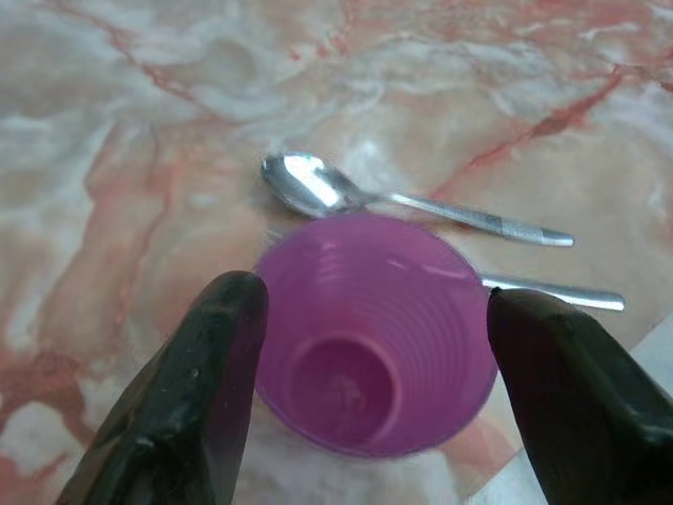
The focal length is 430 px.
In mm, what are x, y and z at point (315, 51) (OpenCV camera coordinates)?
(-16, -159, 338)

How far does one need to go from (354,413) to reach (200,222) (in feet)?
0.430

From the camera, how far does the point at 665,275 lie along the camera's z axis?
243 millimetres

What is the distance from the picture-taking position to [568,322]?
0.075 meters

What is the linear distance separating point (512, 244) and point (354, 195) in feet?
0.315

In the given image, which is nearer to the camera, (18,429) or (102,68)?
(18,429)

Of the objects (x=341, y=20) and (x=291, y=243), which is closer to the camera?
(x=291, y=243)

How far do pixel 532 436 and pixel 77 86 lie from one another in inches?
13.25

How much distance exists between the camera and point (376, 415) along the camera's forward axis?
0.186m

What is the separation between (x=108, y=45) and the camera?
32.0 cm

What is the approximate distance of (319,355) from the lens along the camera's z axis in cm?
19.7

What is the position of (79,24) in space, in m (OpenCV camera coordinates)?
(-0.202, -0.177, 0.333)

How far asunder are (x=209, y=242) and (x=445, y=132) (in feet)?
0.581

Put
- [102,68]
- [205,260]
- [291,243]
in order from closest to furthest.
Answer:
[291,243]
[205,260]
[102,68]

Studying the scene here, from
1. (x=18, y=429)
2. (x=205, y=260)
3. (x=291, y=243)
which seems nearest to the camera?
(x=291, y=243)

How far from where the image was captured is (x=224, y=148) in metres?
0.270

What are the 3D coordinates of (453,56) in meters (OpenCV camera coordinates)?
(0.098, -0.161, 0.350)

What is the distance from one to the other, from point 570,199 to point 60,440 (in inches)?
11.85

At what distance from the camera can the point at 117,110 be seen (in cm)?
28.1

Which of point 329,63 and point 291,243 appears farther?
point 329,63

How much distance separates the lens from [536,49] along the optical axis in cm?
36.7

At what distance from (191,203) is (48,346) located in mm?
100

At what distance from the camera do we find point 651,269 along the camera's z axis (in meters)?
0.244
